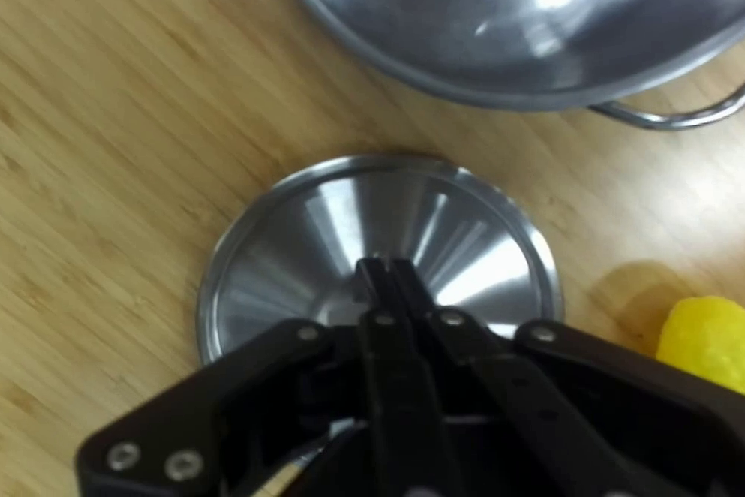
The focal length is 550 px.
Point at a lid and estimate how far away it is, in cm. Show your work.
Position in the image: (269, 257)
Opposite edges: (207, 266), (541, 235)
Size in pixels = √((541 - 207)² + (266 - 235)²) = 335 px
True size ≈ 10.6 cm
Distance from the camera = focal length × true size / size in pixels = 550 × 10.6 / 335 = 17.4 cm
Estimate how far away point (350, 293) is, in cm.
17.8
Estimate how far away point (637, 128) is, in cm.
16.2
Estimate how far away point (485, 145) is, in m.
0.17
